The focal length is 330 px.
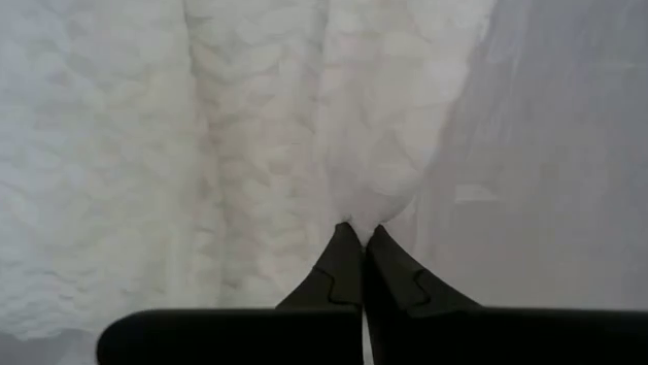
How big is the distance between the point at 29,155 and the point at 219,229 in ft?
0.337

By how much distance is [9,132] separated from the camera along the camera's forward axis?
0.546ft

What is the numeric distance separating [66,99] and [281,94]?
0.105 m

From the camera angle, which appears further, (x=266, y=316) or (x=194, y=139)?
(x=194, y=139)

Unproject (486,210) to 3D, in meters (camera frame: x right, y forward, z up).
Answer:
(0.094, 0.189, -0.016)

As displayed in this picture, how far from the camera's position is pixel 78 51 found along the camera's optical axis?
155 millimetres

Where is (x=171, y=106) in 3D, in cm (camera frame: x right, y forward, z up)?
(-7.5, 16.4, 3.8)

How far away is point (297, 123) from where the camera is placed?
16.9 centimetres

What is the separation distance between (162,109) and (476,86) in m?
0.158

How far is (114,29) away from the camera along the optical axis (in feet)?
0.500

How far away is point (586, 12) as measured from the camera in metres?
0.156

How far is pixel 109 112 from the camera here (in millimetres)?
164

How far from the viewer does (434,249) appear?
0.195 meters

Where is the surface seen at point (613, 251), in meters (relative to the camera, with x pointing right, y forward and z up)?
(0.178, 0.200, -0.042)

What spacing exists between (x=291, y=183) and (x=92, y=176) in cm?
10.5

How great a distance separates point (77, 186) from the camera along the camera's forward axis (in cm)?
17.6

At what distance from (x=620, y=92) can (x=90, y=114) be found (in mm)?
271

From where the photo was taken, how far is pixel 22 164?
0.172 meters

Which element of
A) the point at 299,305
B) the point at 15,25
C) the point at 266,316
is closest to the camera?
the point at 266,316

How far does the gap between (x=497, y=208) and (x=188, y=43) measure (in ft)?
0.607

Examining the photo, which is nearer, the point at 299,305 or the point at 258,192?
the point at 299,305

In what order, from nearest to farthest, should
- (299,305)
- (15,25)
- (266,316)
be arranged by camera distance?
(266,316) → (299,305) → (15,25)
